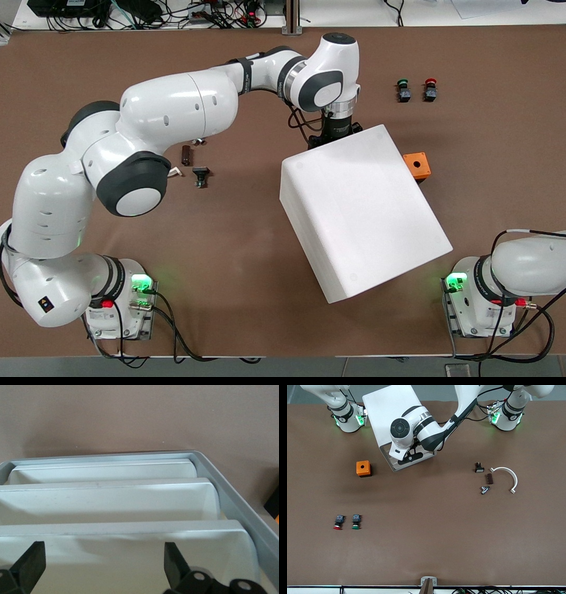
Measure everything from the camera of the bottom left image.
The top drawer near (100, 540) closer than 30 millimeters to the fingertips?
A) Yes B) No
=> A) Yes
